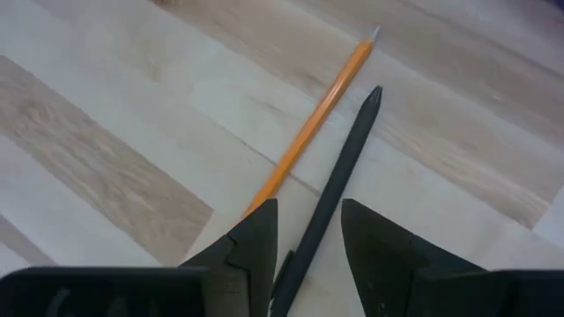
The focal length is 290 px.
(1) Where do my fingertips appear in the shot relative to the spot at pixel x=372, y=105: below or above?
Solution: Below.
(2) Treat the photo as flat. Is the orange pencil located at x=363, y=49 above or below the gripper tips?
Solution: Above.
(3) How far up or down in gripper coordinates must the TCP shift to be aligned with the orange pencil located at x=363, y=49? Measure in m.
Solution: Up by 0.057 m.
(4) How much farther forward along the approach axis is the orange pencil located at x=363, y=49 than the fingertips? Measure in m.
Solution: Approx. 0.080 m.
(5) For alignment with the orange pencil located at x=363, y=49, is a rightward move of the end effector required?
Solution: yes
